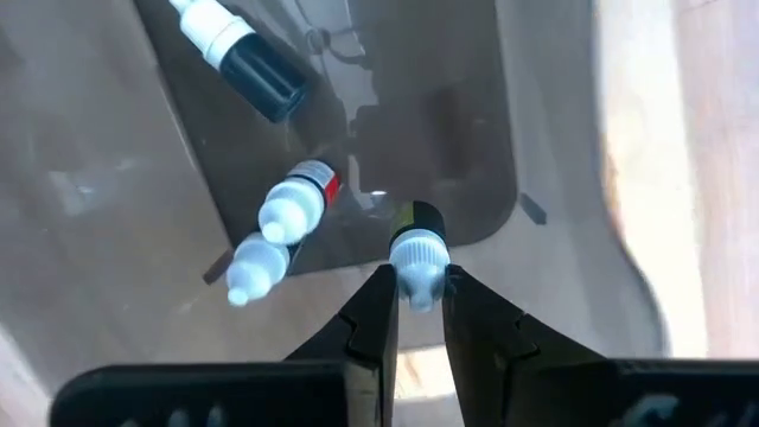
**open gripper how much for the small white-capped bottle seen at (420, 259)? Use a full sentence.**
In reality, the small white-capped bottle seen at (420, 259) is 1.7 cm wide.

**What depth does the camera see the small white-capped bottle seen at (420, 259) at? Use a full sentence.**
Seen from the camera, the small white-capped bottle seen at (420, 259) lies at a depth of 10.6 cm.

